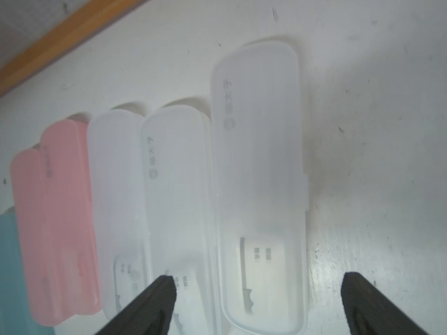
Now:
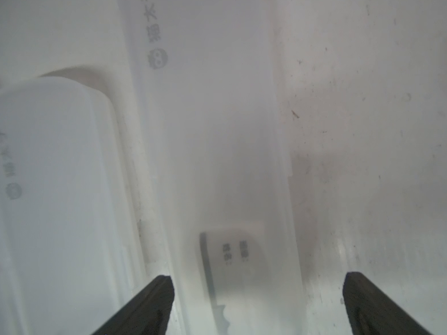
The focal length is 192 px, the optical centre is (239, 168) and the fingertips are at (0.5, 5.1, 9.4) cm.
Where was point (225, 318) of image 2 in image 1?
[251, 299]
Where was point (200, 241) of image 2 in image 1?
[240, 243]
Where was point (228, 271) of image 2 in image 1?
[256, 267]
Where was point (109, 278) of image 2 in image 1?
[201, 239]
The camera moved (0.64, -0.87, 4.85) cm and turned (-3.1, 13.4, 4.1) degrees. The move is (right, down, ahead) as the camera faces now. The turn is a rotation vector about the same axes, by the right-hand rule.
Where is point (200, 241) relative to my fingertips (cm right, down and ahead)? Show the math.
Same point in image 1: (240, 243)
Lens distortion: small
With the camera's turn undone = (240, 243) rotated by (3.1, -13.4, -4.1) degrees = (200, 234)
Parallax in y = 234 - 241 = -7 px, too small to triangulate
Depth by eye ~ 11.9 cm
Right of the camera ~ -2.4 cm
Down from the camera ~ 4.2 cm
Offset = (right, down, depth) - fingertips = (-2.4, 4.2, 11.9) - (0.5, 5.1, 9.4) = (-2.9, -0.9, 2.5) cm
If I closed now, would that point be between the fingertips? no
